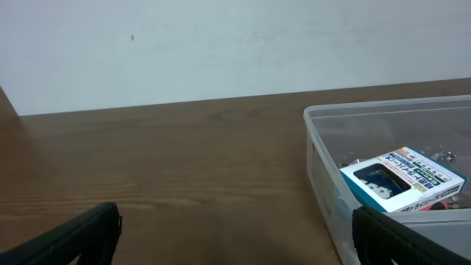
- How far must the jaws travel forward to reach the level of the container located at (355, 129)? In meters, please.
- 0.237 m
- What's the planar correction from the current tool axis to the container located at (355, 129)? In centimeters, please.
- right 17.0 cm and down 7.4 cm
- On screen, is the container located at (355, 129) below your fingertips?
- no
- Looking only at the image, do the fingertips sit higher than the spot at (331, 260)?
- yes
